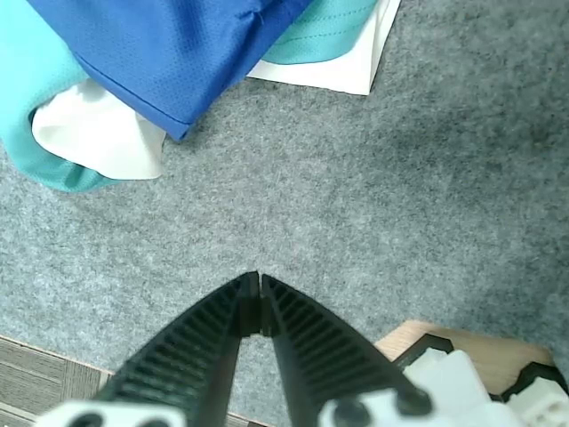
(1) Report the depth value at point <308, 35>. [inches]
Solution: 6.9 inches
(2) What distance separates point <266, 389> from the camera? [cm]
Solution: 24.2 centimeters
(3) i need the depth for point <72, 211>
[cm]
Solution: 24.6 centimeters
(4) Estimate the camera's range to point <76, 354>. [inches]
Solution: 10.4 inches
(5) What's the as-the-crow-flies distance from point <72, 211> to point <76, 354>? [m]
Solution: 0.095 meters
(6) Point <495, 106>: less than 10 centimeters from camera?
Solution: no
